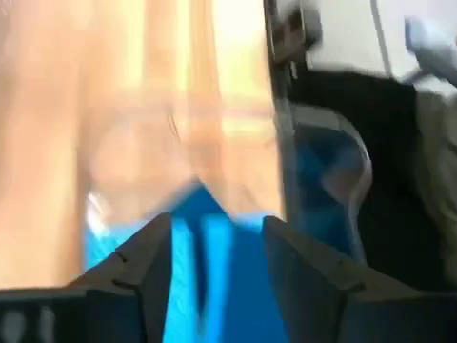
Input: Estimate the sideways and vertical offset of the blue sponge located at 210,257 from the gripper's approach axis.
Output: right: 0.003m and down: 0.087m
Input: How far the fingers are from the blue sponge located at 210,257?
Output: about 0.137m
